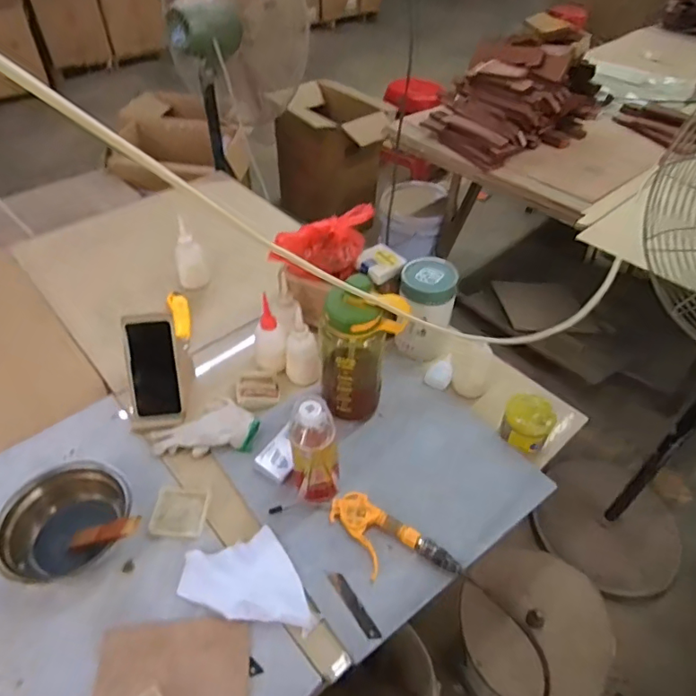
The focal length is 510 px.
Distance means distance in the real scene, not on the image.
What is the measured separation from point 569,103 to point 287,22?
986 millimetres

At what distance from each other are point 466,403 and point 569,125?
4.662 ft

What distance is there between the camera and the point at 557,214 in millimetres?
1510

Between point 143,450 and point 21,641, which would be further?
point 143,450

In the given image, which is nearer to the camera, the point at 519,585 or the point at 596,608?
the point at 596,608

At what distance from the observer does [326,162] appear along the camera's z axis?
2613 mm

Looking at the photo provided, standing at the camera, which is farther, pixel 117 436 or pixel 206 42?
pixel 206 42

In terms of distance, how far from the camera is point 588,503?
1.58 metres

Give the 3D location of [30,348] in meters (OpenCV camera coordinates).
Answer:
(-0.630, 0.001, 1.018)

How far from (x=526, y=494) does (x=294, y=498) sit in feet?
1.18

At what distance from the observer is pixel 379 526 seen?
74.9 cm

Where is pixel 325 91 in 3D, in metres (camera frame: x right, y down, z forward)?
(-0.113, -1.275, 2.551)

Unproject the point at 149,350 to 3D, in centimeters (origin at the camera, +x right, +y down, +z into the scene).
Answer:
(-33.6, 0.4, 86.9)

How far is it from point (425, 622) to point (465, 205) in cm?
158.5

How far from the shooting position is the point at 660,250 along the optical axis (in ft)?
3.06

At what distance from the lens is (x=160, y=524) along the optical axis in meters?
0.75

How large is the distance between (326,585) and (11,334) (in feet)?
2.66

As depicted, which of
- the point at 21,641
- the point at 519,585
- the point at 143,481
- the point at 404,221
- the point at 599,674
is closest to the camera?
the point at 21,641

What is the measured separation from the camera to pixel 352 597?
2.266ft

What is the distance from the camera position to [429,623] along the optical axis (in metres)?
1.39

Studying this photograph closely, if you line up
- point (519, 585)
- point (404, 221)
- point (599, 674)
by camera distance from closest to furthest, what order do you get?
point (599, 674) < point (519, 585) < point (404, 221)

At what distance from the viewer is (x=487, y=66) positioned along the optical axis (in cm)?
178.3

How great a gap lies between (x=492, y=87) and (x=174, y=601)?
1.75 metres
